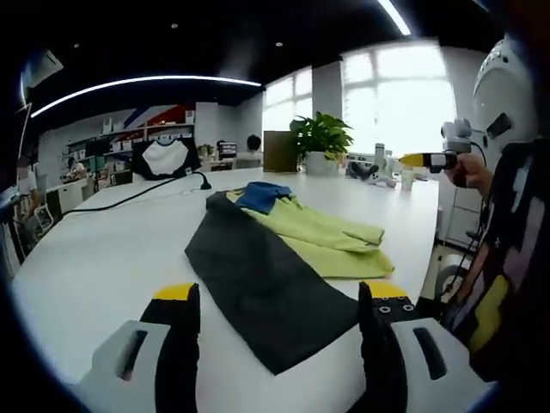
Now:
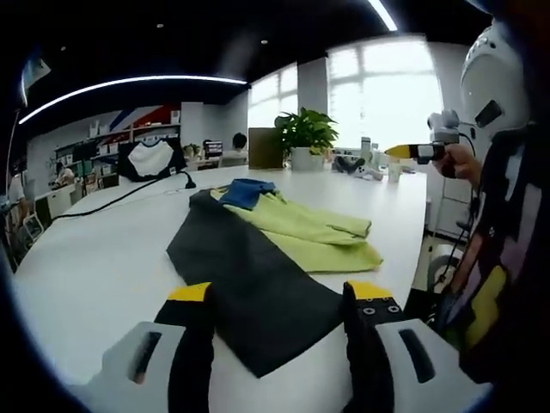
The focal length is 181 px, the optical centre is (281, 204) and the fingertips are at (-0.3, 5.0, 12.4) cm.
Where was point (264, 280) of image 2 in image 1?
[283, 284]
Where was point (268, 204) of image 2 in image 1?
[284, 209]
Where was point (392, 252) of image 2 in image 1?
[404, 259]
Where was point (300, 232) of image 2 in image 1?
[316, 238]
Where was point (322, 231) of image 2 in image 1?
[337, 238]
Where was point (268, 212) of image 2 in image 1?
[284, 216]
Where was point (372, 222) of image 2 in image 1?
[385, 230]
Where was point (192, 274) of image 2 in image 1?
[211, 277]
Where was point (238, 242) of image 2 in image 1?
[257, 246]
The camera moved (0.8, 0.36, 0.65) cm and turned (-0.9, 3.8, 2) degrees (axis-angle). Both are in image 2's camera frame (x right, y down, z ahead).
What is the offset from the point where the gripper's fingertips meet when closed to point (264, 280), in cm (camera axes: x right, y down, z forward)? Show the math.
Match in image 1: (283, 284)
Lens distortion: small
Without the rotation = (283, 284) rotated by (0.9, -3.8, -2) degrees = (274, 281)
Parallax in x = 274 - 264 = 10 px
Pixels from centre = 274 - 281 = -7 px
Depth = (focal length × move right - pixels from centre × move ahead) / parallax = (181 × 0.8 - (-7) × 0.65) / 10 = (144.8 - (-4.55)) / 10 = 149.35 / 10 = 14.9 cm
Right of the camera ≈ -1.5 cm
Down from the camera ≈ 6.7 cm
Offset = (right, down, depth) - fingertips = (-1.5, 6.7, 14.9) - (-0.3, 5.0, 12.4) = (-1.2, 1.7, 2.5) cm
Would closing now pinch that exact spot? no
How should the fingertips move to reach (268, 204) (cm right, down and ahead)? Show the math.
Match in image 1: (284, 209)
Lens distortion: small
Without the rotation = (284, 209) rotated by (0.9, -3.8, -2) degrees = (272, 206)
Parallax in x = 272 - 268 = 4 px, too small to triangulate
Depth by eye ≈ 33.4 cm
Right of the camera = (x - centre x) × depth / focal length = (268 - 281) × 33.4 / 181 = -2.4 cm
Down from the camera = (y - centre y) × depth / focal length = (204 - 204) × 33.4 / 181 = 0.0 cm
Offset = (right, down, depth) - fingertips = (-2.4, 0.0, 33.4) - (-0.3, 5.0, 12.4) = (-2.1, -5.0, 21.0) cm
Would closing now pinch that exact spot? no
